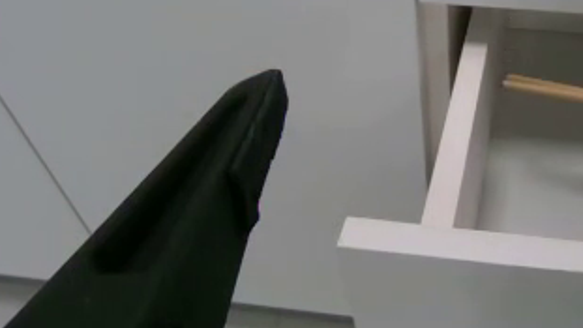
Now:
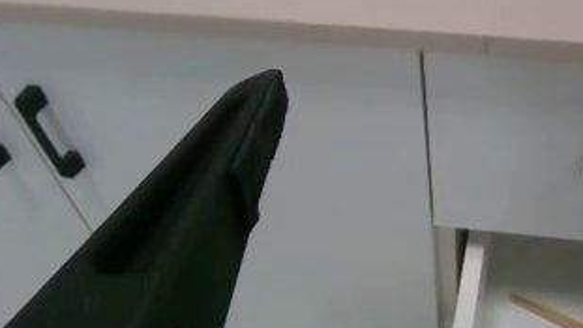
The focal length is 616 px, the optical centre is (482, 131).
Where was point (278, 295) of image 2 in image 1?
hidden
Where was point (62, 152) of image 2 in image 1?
out of view
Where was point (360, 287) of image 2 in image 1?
[323, 118]
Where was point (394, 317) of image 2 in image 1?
[370, 168]
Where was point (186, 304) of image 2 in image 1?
on the gripper
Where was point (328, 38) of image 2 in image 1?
out of view
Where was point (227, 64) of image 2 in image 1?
out of view
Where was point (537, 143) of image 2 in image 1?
out of view
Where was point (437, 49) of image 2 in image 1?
out of view
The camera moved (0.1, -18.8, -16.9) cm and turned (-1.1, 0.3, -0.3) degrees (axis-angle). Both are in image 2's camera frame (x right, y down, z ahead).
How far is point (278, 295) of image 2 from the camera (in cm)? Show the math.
Match in image 1: hidden, so can't triangulate
Estimated depth: about 69.1 cm
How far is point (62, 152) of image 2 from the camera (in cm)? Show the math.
Match in image 1: out of view, so can't triangulate
Estimated depth: about 57.6 cm
